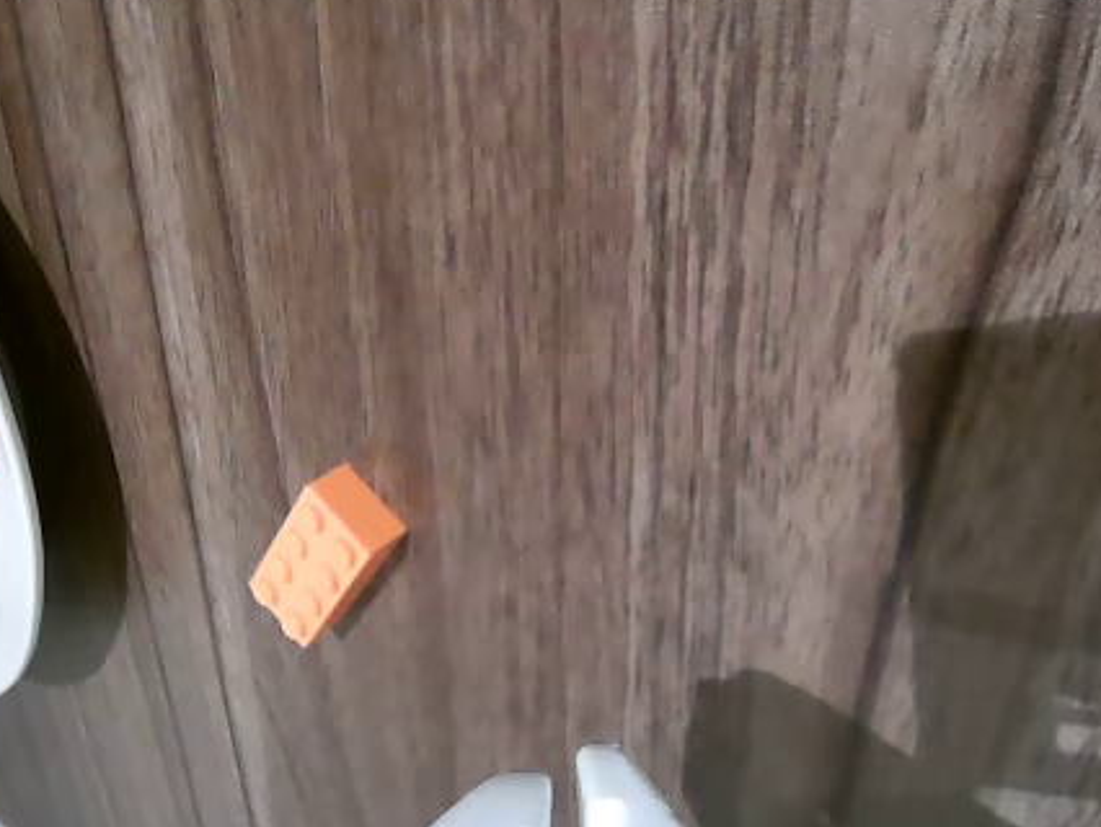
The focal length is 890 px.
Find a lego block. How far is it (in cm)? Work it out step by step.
Location: (337, 538)
Opposite edges: (284, 524), (364, 586)
Span in pixels = √((364 - 284)² + (586 - 524)²) = 101 px
Physical span ≈ 2.0 cm
Distance = focal length · physical span / span in pixels = 890 · 2.0 / 101 = 17.6 cm
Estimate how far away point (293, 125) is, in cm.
14.5
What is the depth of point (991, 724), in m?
0.113
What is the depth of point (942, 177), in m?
0.095
